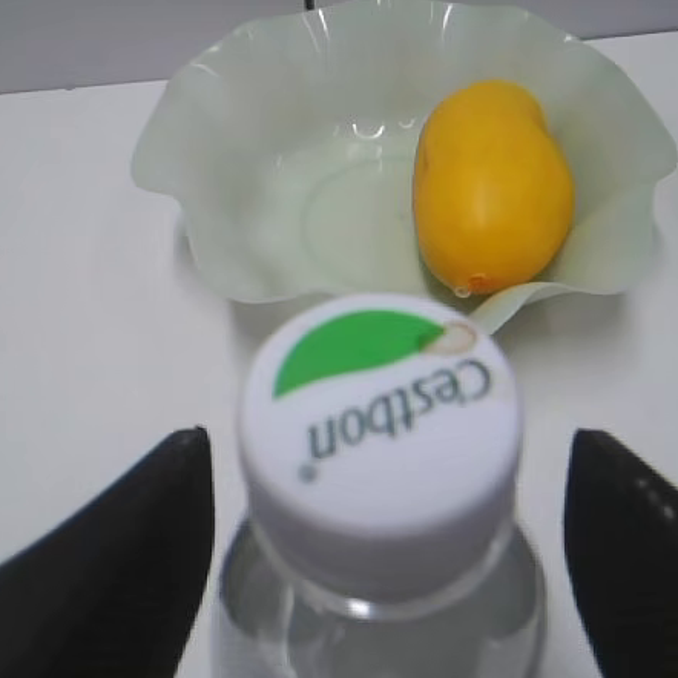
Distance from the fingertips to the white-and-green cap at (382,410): 4 centimeters.
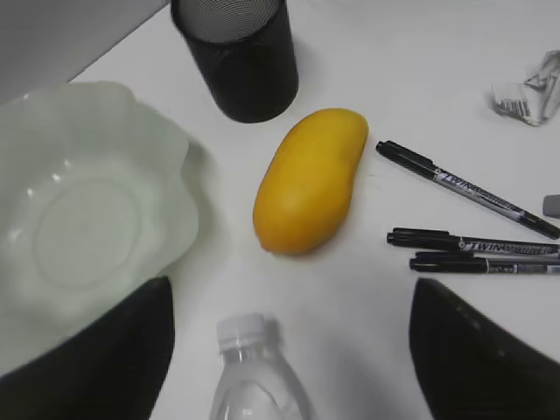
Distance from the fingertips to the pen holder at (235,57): 22 centimeters.
